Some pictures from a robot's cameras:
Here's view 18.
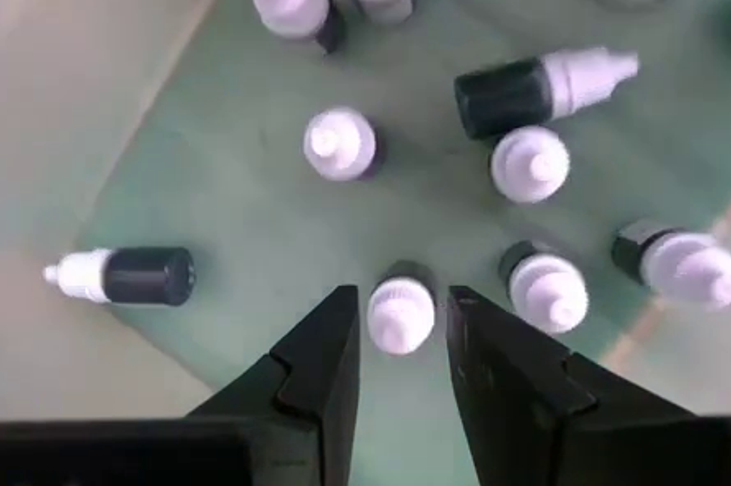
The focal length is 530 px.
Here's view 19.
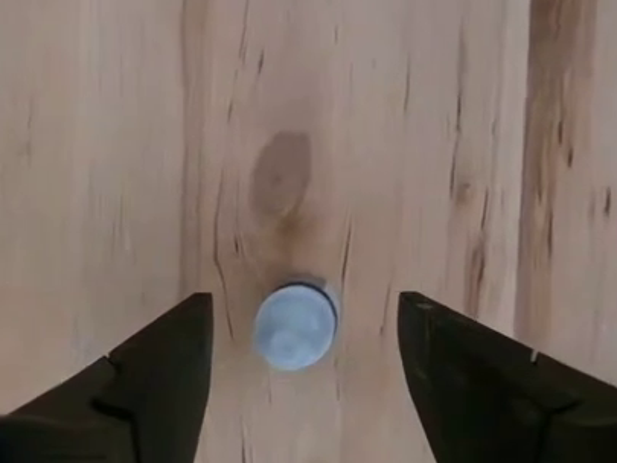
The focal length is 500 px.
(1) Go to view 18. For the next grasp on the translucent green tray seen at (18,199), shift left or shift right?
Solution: left
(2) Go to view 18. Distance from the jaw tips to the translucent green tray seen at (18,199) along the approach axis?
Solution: ~3.4 inches
